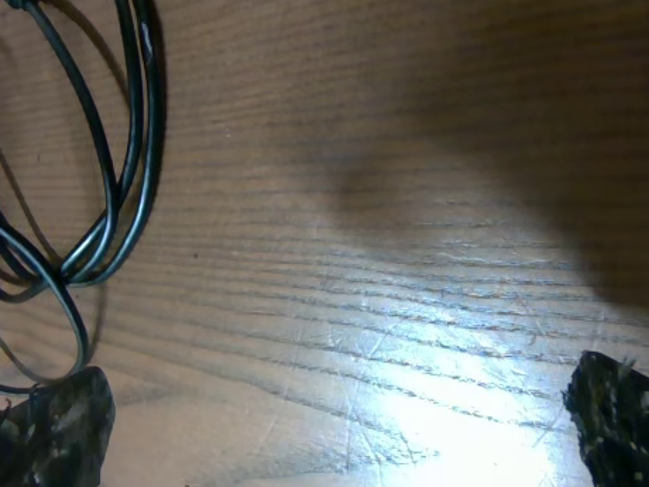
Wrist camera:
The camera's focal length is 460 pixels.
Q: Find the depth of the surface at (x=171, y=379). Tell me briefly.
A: 19.0 cm, roughly.
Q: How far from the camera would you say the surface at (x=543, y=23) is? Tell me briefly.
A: Estimated at 11.0 cm.
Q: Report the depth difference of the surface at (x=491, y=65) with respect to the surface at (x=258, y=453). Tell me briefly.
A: -5.9 cm.
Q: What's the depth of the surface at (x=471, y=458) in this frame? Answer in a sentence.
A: I'd say 13.8 cm.
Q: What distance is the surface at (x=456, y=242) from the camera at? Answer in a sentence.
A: It's 12.9 cm away.
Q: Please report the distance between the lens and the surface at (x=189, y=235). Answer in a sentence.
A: It's roughly 17.2 cm from the lens.
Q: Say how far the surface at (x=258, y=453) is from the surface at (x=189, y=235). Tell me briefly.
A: About 8.8 cm.
